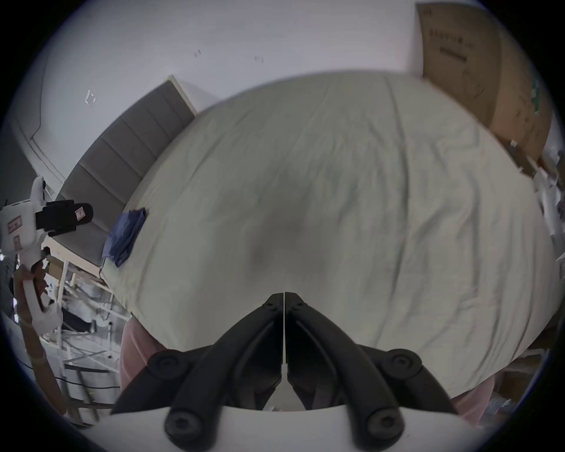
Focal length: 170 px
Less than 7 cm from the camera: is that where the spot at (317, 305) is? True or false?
False
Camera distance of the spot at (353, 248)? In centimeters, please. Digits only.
18.7
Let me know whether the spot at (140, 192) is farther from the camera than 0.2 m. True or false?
True
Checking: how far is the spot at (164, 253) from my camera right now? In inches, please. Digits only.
11.2
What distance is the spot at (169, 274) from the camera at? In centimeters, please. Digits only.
25.3
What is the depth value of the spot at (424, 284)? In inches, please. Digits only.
5.4
